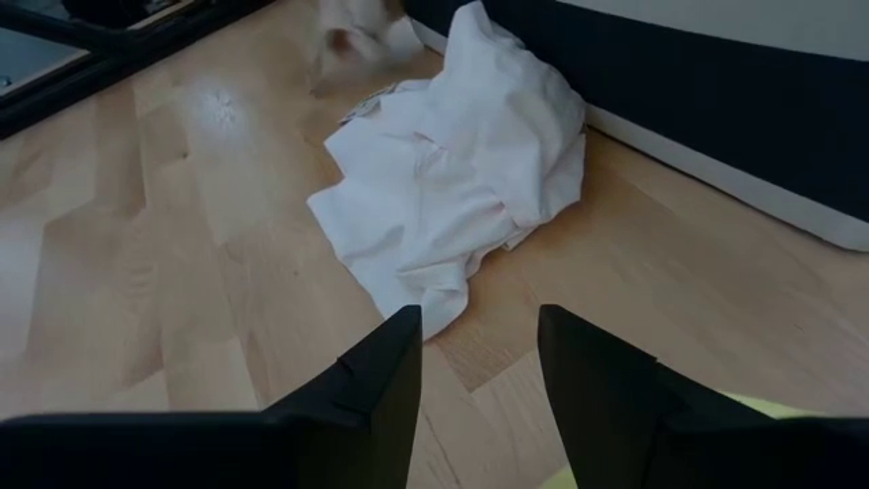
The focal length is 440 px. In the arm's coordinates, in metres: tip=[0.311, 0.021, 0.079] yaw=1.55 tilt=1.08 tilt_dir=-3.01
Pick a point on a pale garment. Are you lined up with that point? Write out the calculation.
Pale garment: pixel (462, 178)
Spot straight below the gripper: (526, 430)
Gap right in the image ≈ -0.012 m
Gap up in the image ≈ 0.107 m
Image right, in the arm's axes = (cos(yaw), sin(yaw)) = (cos(1.55), sin(1.55)) = (0.021, 1.000)
Image up, in the arm's axes = (-sin(yaw), cos(yaw)) = (-1.000, 0.021)
Move = gap right · image right + gap up · image up = -0.012 · (0.021, 1.000) + 0.107 · (-1.000, 0.021) = (-0.107, -0.010) m
Target = tip + move = (0.311, 0.021) + (-0.107, -0.010) = (0.204, 0.011) m
Length of the move = √((-0.107)² + (-0.010)²) = 0.107 m
Lined up (within 0.02 m)? 0.107 ≥ 0.02, so no
